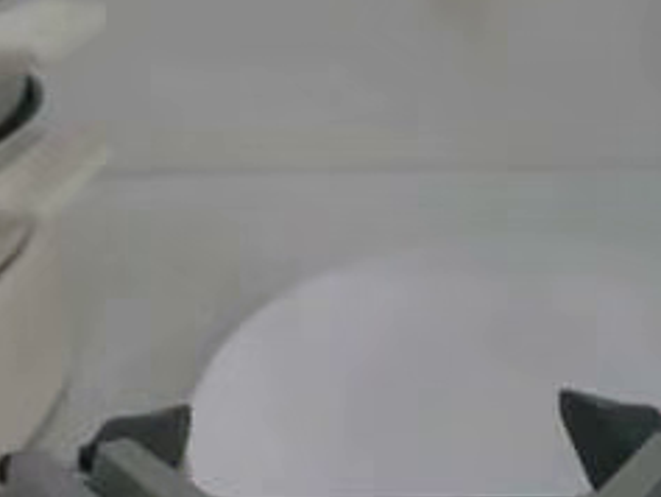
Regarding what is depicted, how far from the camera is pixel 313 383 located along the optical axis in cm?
45.1

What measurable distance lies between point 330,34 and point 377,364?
0.308 m

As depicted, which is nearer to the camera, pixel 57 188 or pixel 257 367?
pixel 57 188

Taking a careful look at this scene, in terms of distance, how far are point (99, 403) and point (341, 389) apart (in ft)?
0.399

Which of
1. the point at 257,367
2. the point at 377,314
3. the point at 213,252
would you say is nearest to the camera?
the point at 257,367

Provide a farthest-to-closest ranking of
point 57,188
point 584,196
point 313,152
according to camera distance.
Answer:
1. point 313,152
2. point 584,196
3. point 57,188

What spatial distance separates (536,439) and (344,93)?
1.189 ft

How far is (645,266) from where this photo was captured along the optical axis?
0.540 m

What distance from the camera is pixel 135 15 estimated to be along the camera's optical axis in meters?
0.676

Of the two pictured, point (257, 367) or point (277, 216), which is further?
point (277, 216)

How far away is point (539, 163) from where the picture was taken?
0.720m

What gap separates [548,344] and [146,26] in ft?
1.271

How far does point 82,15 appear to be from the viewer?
0.391 metres

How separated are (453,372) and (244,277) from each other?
0.545 ft

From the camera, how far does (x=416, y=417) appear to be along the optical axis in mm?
430

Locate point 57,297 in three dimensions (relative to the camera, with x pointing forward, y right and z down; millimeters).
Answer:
(442, -131, 23)

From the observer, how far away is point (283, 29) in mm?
681

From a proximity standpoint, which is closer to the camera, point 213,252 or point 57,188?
point 57,188

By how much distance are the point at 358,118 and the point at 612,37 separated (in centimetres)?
20.1

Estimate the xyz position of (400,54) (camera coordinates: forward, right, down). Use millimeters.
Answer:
(688, 53, -147)

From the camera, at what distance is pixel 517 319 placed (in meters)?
0.498

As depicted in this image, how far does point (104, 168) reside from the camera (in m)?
0.729

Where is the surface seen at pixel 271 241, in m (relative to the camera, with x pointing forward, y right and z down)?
(0.615, -0.039, -0.005)
